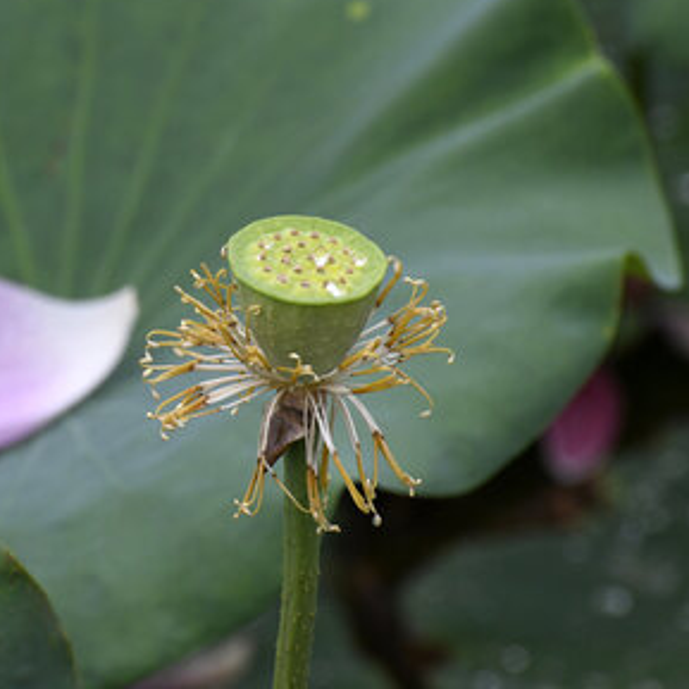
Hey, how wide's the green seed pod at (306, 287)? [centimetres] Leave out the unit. 2.7
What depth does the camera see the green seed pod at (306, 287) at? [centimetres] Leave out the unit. 39.9
